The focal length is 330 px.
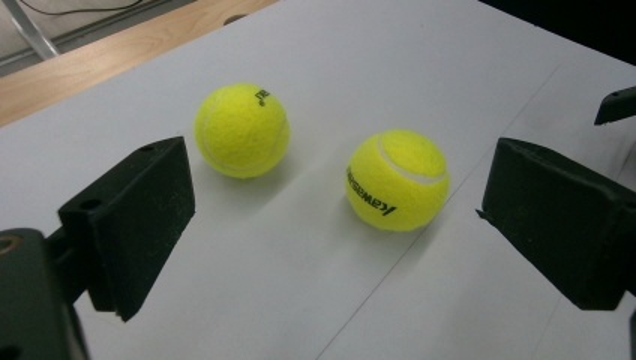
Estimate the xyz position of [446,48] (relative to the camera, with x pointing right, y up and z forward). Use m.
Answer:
(0.146, 0.149, 0.367)

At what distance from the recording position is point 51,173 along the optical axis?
0.780ft

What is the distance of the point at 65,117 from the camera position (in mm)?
270

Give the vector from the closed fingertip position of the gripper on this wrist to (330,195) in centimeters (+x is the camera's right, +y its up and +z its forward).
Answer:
(0.5, -1.6, 13.7)

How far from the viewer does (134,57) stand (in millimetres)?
357

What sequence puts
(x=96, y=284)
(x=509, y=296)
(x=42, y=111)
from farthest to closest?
(x=42, y=111) → (x=509, y=296) → (x=96, y=284)

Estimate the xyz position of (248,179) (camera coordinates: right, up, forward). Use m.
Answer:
(-0.053, 0.001, 0.247)

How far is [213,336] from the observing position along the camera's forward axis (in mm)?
185

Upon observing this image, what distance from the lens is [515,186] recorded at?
0.08 m

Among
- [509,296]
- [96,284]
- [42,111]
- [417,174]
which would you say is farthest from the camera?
[42,111]

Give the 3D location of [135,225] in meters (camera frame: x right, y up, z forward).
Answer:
(-0.039, -0.010, 0.069)

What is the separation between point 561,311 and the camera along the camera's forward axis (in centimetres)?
20.9

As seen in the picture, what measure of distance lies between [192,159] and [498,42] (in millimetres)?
369

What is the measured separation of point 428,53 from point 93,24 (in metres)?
1.72

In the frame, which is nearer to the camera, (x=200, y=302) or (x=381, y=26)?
(x=200, y=302)

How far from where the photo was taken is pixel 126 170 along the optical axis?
0.07 metres

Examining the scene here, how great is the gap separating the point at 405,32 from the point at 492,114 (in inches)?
5.75

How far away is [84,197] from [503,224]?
0.329 ft

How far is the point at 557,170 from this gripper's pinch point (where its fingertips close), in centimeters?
6.0

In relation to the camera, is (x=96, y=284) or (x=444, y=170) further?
(x=444, y=170)

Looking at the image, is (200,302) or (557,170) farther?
(200,302)

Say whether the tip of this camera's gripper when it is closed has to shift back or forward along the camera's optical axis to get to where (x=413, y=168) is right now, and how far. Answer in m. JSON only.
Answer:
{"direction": "forward", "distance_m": 0.079}

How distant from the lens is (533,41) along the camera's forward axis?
1.281ft

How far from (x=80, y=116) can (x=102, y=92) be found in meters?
0.03

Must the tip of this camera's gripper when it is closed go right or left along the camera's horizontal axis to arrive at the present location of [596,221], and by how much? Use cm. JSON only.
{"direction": "right", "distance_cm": 5.0}

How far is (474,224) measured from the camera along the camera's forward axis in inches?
9.48

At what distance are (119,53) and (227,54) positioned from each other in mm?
134
